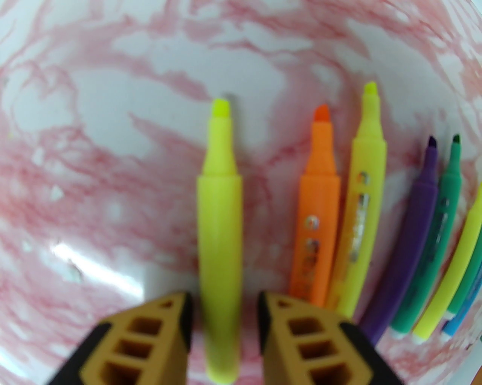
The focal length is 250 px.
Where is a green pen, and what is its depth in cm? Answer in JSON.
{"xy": [400, 331], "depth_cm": 9.1}
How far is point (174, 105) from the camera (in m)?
0.090
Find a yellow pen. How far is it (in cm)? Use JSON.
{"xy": [220, 182], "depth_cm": 8.0}
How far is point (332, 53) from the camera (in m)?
0.092
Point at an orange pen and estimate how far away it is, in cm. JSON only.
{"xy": [318, 202], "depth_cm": 8.3}
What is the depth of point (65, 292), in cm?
9.1
